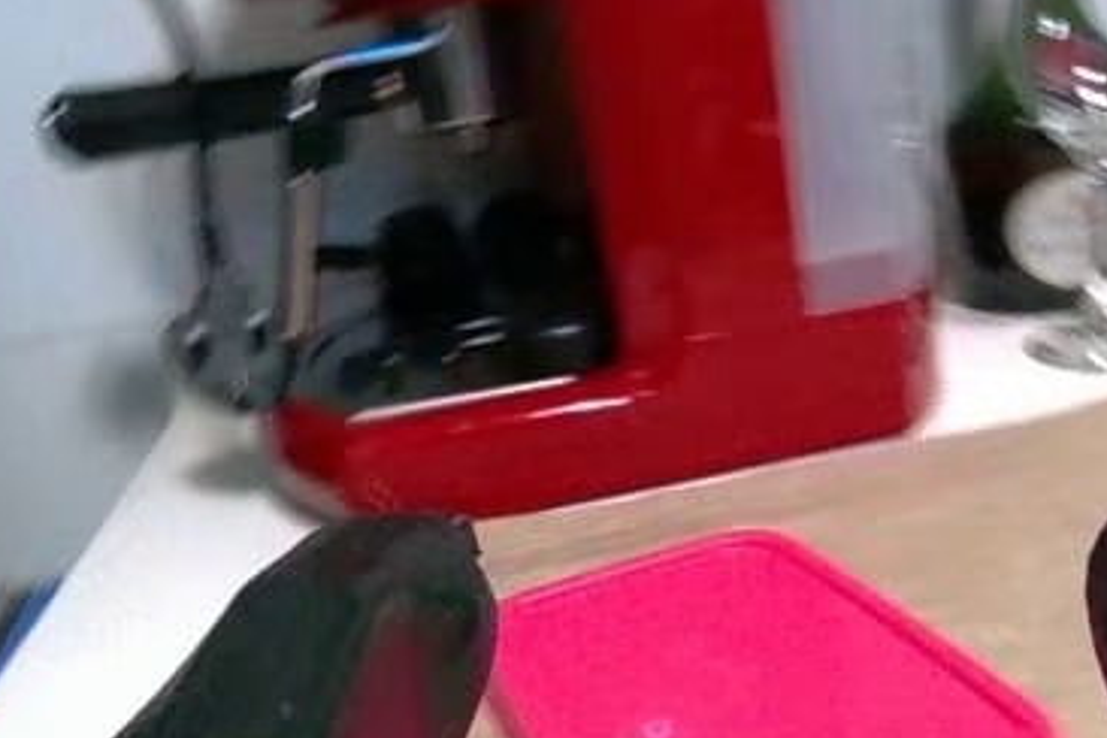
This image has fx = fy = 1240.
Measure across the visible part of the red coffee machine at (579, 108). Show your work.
Physical span ≈ 30.0 cm
Endpoints: (49, 108), (905, 108)
Span in pixels = 905 − 49 = 856 px
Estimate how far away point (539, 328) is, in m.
0.431
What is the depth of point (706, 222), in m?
0.402
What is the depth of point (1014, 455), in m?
0.411
